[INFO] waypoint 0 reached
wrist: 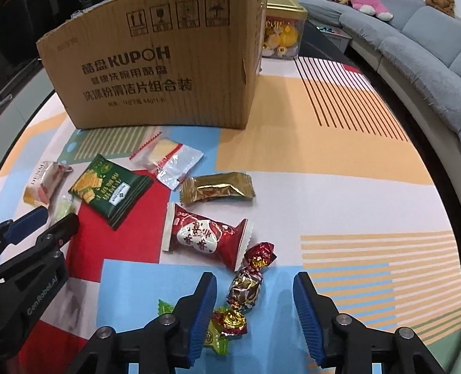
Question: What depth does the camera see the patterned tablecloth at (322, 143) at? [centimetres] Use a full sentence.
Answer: From the lens, the patterned tablecloth at (322, 143) is about 20.6 cm away.

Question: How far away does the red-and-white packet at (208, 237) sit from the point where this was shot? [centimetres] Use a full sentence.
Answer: The distance between the lens and the red-and-white packet at (208, 237) is 13.3 cm.

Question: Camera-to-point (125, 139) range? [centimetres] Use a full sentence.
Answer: The image puts point (125, 139) at a depth of 22.4 cm.

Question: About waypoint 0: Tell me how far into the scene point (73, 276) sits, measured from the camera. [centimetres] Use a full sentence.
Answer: Looking through the camera, point (73, 276) is about 13.7 cm away.

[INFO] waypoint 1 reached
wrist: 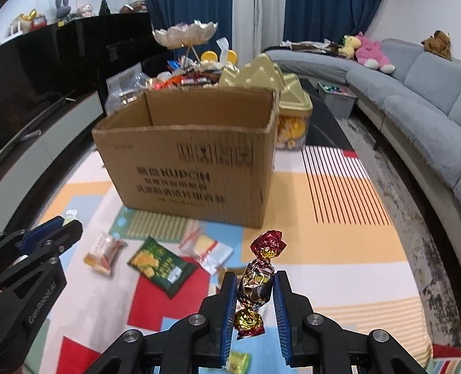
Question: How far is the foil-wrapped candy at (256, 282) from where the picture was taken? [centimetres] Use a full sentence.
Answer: Relative to the camera, the foil-wrapped candy at (256, 282) sits at a depth of 9.7 cm.

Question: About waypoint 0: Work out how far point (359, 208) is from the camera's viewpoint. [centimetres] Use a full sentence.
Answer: Point (359, 208) sits 16.1 cm from the camera.

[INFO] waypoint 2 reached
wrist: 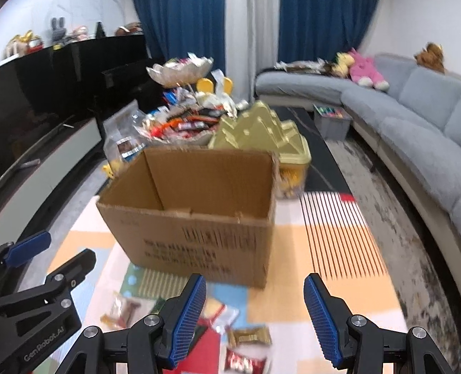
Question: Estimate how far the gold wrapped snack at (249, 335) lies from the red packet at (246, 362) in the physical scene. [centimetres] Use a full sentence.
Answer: In the real scene, the red packet at (246, 362) and the gold wrapped snack at (249, 335) are separated by 3.9 cm, point to point.

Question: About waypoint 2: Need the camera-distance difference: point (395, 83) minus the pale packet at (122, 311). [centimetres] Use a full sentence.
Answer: Relative to the camera, point (395, 83) is deeper than the pale packet at (122, 311) by 126.1 cm.

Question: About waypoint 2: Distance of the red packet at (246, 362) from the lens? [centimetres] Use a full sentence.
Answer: The red packet at (246, 362) appears at a camera distance of 20.0 cm.

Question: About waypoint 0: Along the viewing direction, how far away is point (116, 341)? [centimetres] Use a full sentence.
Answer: The range from the camera to point (116, 341) is 6.0 cm.

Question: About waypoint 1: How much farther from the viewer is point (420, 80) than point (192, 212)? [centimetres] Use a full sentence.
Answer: The additional distance from the camera to point (420, 80), beyond point (192, 212), is 84.2 cm.

